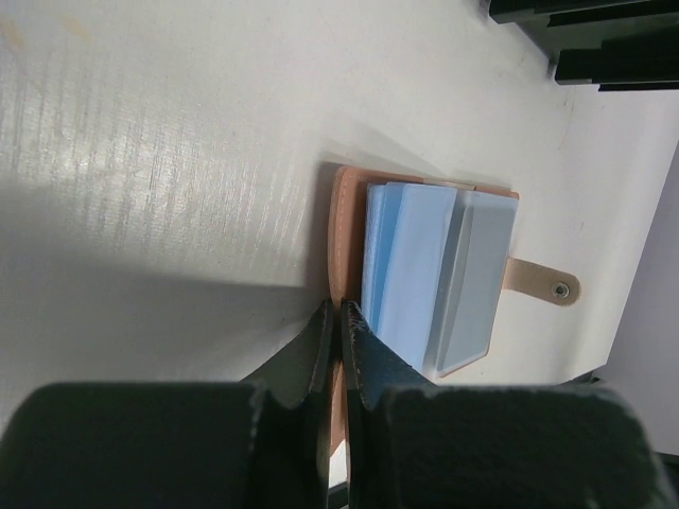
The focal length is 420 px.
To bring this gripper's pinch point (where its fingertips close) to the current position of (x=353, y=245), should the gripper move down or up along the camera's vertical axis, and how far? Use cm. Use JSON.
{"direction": "up", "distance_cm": 2.2}

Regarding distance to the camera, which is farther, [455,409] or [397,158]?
[397,158]

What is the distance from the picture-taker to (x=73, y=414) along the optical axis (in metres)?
0.032

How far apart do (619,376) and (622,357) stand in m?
0.032

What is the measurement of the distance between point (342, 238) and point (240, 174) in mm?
41

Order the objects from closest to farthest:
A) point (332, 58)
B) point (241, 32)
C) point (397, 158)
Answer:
point (241, 32)
point (332, 58)
point (397, 158)

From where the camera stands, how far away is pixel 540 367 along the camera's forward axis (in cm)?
37.4

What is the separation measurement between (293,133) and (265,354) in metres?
0.073

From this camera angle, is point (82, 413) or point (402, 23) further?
point (402, 23)

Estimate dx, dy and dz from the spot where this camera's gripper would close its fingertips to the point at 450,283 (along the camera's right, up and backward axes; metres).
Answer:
(0.058, 0.005, -0.047)

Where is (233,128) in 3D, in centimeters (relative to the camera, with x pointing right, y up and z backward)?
(-2.7, 3.5, -11.2)

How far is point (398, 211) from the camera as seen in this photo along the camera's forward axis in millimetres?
151

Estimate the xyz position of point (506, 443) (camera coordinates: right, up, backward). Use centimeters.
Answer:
(1.3, -1.4, -3.0)

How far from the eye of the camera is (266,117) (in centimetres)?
11.8

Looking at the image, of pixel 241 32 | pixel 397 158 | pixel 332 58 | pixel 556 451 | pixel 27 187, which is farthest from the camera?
pixel 397 158

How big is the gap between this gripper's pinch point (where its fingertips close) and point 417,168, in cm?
7.0

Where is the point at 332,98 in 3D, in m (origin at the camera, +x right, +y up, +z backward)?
(0.000, 0.052, -0.133)

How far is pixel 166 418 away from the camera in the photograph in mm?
31

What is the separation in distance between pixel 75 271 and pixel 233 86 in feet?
0.198

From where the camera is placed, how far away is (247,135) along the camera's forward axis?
0.116 meters

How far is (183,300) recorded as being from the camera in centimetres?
11.5

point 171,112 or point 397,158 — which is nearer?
point 171,112

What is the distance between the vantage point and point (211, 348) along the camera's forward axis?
0.125m

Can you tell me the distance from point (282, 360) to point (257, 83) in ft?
0.245

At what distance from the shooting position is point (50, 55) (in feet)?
0.267

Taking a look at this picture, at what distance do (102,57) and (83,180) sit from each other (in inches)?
1.04

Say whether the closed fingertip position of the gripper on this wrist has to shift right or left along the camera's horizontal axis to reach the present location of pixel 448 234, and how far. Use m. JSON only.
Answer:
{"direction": "right", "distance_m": 0.053}
